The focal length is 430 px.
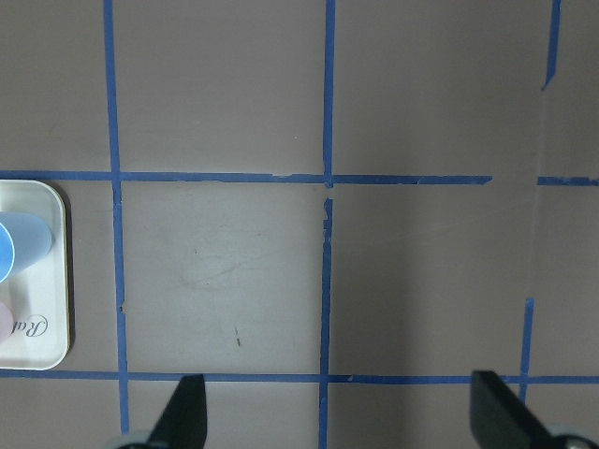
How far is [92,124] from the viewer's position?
483mm

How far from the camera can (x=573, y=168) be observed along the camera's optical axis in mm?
492

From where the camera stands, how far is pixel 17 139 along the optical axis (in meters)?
0.484

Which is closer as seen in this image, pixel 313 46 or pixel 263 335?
pixel 313 46

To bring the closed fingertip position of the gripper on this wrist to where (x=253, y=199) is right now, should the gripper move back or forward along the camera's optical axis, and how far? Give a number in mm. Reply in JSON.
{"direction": "forward", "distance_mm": 334}

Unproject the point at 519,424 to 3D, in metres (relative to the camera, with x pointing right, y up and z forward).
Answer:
(0.056, -0.051, 0.112)

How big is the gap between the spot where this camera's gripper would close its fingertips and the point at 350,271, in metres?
0.349

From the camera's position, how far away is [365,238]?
501 mm

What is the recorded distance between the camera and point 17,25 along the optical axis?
0.468 meters

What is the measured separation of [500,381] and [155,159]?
437 millimetres

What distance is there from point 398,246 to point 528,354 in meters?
0.209

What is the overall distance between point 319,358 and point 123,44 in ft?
1.378

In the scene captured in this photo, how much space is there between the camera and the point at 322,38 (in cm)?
47.1

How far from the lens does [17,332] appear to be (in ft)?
1.680

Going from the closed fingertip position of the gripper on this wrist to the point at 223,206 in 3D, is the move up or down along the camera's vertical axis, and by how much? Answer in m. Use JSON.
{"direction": "up", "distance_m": 0.080}

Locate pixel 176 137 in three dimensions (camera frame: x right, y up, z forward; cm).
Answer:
(-14.0, 9.9, 48.5)

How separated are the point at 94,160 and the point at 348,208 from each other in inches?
11.46

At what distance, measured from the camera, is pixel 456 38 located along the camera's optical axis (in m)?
0.472

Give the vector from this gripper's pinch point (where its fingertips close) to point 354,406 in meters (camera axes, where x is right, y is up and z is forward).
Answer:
(0.051, -0.162, 0.369)

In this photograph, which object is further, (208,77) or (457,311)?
(457,311)

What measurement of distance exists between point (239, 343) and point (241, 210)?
0.161 meters

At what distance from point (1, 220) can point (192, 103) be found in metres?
0.223

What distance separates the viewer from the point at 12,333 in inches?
20.16

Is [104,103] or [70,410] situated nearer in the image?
[104,103]

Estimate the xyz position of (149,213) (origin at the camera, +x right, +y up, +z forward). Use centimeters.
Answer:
(-17.5, 1.4, 49.6)
